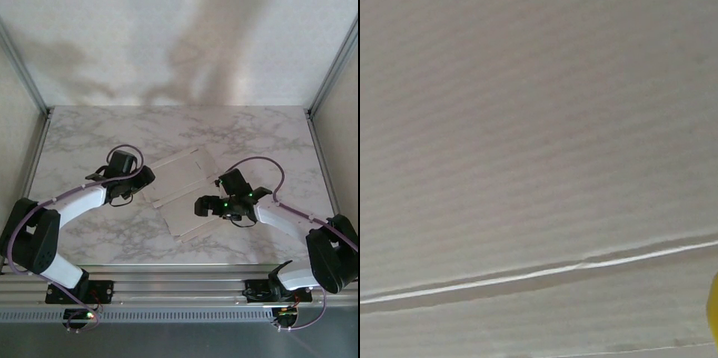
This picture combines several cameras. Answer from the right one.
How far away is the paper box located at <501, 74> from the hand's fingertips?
about 6.8cm
